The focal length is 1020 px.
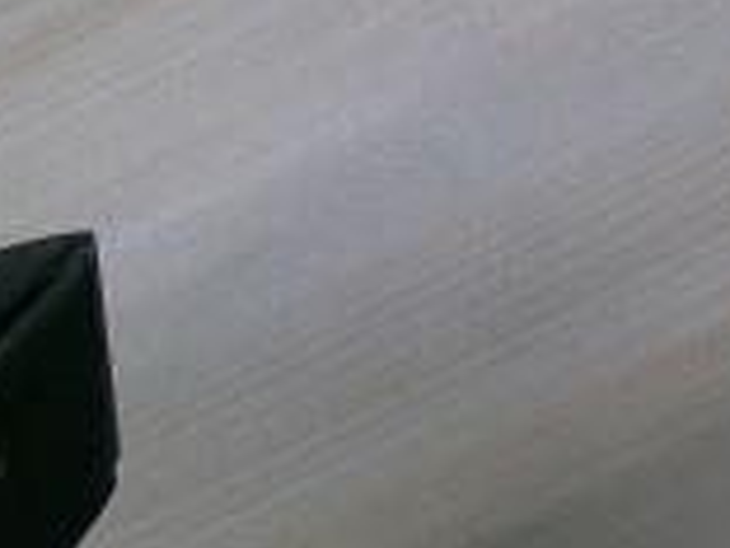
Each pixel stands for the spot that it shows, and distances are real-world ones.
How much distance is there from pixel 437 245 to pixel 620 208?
0.089ft

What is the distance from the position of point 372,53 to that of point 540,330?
50 mm

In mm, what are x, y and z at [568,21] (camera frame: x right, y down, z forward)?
(31, -39, 151)

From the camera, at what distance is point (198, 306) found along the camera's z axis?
0.508ft

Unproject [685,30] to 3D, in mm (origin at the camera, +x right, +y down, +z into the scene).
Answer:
(48, -37, 147)

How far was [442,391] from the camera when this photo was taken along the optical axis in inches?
5.68

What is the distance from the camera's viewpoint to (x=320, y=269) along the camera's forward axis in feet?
0.498

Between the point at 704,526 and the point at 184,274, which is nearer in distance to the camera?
the point at 704,526

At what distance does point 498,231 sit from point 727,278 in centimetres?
3.3

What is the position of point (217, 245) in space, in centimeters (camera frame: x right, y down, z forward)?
(-2.1, -0.4, 15.6)

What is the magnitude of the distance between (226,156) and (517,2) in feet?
0.165

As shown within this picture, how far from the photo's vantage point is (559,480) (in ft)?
0.453

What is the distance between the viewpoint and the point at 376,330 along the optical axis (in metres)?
0.148

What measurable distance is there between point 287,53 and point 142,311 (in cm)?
4.5

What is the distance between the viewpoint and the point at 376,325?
0.148 m

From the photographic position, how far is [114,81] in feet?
0.543

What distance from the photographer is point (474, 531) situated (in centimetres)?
13.9

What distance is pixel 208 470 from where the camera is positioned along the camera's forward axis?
5.88 inches
